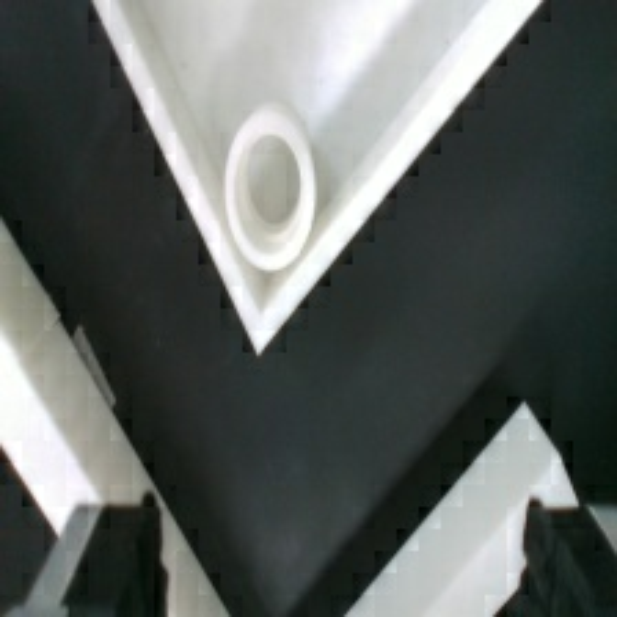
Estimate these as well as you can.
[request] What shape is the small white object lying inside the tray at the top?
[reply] It is a ring with an open middle.
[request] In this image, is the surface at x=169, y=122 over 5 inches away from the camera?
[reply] yes
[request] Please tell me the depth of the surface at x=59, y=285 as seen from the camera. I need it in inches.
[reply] 7.4 inches
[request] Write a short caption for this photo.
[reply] White ring in a tray's corner
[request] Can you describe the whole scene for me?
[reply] A white tray with raised edges points its corner down from the top of the view, and a white ring sits inside it near that corner. The surface around it is dark, with other white pieces at the lower left and lower right. Dark gripper fingers show at the two bottom corners.
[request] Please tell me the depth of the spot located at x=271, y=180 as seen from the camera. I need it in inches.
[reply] 7.3 inches
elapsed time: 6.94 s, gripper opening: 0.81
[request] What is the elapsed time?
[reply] The elapsed time is 6.94 s.
